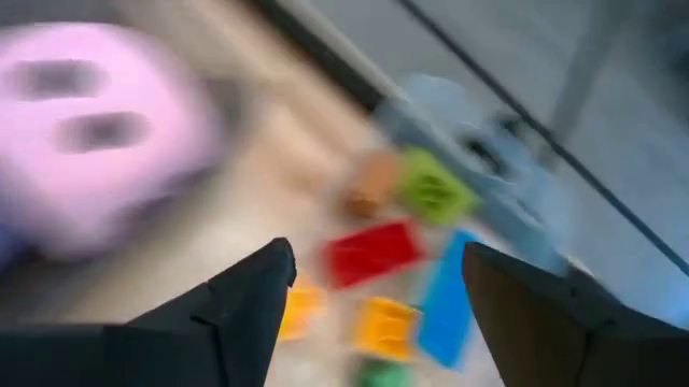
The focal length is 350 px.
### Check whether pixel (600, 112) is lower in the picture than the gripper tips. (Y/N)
N.

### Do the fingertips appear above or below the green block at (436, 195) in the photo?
In the photo, the fingertips are below the green block at (436, 195).

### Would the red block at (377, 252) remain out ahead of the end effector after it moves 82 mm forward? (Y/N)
Y

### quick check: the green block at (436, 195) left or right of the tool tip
Going by the photo, right.

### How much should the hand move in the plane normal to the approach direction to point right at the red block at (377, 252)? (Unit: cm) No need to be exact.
Shift 1 cm right and 6 cm down.

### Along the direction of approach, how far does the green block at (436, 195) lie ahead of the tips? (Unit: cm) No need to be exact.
The green block at (436, 195) is 16 cm ahead.

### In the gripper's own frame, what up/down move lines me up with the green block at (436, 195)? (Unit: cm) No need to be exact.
Shift 4 cm down.

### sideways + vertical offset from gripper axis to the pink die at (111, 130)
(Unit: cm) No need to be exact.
It's 10 cm left and 3 cm up.

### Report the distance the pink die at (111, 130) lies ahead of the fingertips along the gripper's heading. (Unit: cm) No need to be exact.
Estimated 4 cm.

